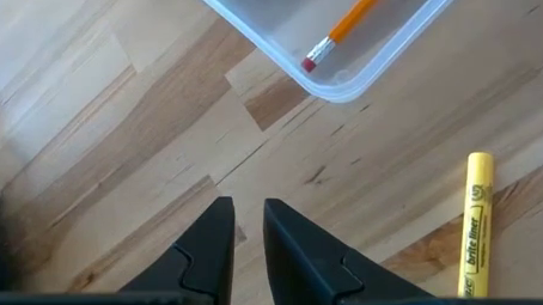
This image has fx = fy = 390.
**Can you tell me whether moving the gripper 3cm forward would leave its fingertips short of the yellow marker seen at x=476, y=219?**
yep

**Is the yellow marker seen at x=476, y=219 to the right of the gripper?**
yep

**Avoiding the yellow marker seen at x=476, y=219: gripper up or down in frame?**
up

